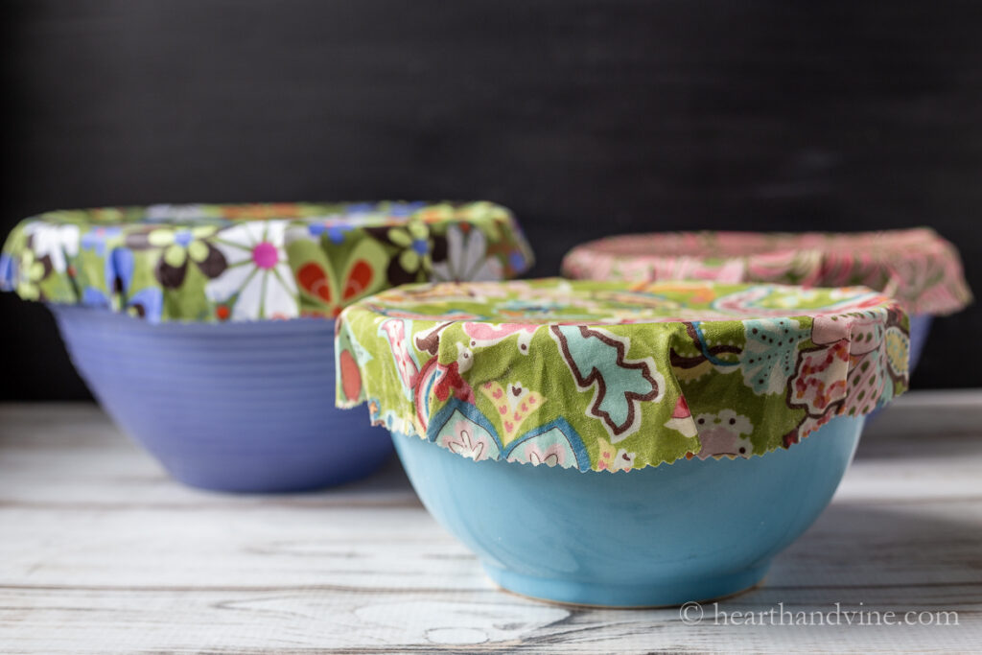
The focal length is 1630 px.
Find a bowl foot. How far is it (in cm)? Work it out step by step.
Pixel: (626, 590)
Opposite edges: (495, 582), (762, 578)
Apparent size = sqrt((762 - 495)^2 + (582 - 578)^2) = 267 px
Actual size ≈ 10.6 cm
Distance from the camera = focal length * actual size / apparent size = 1630 * 10.6 / 267 = 64.7 cm
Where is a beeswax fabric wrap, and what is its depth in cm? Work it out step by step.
Pixel: (619, 365)
Opposite edges: (339, 369), (905, 365)
Apparent size = sqrt((905 - 339)^2 + (369 - 365)^2) = 566 px
Actual size ≈ 20.3 cm
Distance from the camera = focal length * actual size / apparent size = 1630 * 20.3 / 566 = 58.5 cm
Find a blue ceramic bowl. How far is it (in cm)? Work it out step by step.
Pixel: (632, 520)
Opposite edges: (444, 524), (821, 512)
Apparent size = sqrt((821 - 444)^2 + (524 - 512)^2) = 377 px
Actual size ≈ 14.3 cm
Distance from the camera = focal length * actual size / apparent size = 1630 * 14.3 / 377 = 61.8 cm
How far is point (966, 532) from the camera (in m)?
0.735
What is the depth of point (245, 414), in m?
0.794
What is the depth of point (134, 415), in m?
0.812
